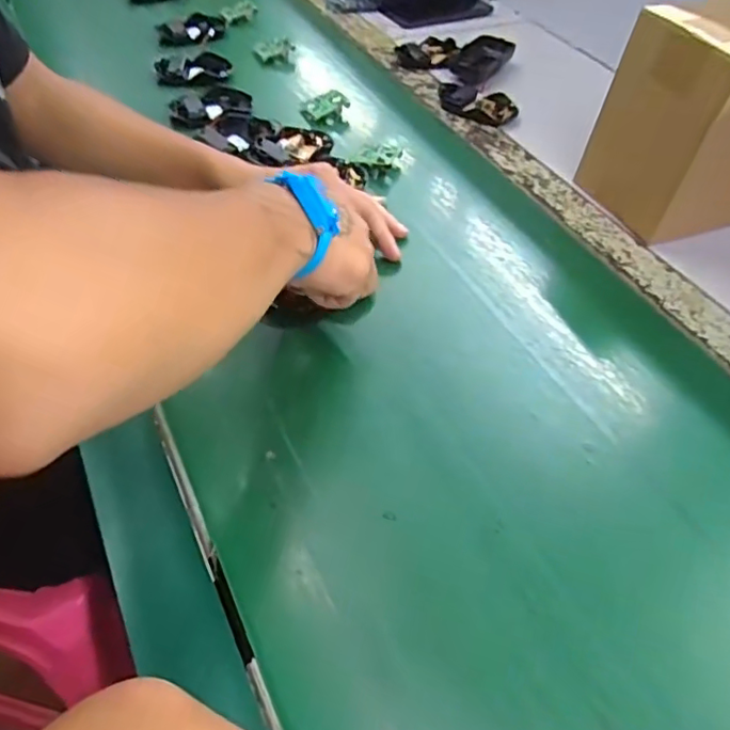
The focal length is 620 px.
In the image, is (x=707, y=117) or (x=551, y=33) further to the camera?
(x=551, y=33)

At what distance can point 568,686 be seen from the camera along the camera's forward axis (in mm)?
329

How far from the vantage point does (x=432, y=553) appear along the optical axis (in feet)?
1.215

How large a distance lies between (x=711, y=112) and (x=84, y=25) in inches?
34.99

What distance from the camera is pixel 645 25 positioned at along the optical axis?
1.735ft

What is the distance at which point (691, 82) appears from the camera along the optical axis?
1.626 feet

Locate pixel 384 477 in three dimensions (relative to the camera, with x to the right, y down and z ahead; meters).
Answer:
(0.013, 0.073, 0.399)

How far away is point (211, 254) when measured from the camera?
246 mm

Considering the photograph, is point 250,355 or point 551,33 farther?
point 551,33

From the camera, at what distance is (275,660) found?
1.135ft

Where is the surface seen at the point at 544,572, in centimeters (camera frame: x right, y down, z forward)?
(10.7, 12.4, 36.9)

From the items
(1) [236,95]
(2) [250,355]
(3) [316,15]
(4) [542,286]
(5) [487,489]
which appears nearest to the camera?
(5) [487,489]

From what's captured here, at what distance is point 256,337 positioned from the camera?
479 mm

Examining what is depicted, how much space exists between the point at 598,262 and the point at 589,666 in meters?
0.352

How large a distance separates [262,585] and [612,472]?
242 millimetres

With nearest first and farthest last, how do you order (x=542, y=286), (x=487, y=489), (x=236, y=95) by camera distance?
(x=487, y=489)
(x=542, y=286)
(x=236, y=95)

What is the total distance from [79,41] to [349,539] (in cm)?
92.2

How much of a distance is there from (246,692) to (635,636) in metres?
0.217

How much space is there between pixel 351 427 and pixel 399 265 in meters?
0.188

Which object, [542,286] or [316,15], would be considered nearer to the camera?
[542,286]

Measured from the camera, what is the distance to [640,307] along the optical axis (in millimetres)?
521

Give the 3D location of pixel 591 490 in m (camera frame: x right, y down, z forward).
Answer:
(0.149, 0.083, 0.411)

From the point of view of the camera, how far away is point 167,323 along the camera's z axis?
22.5 cm
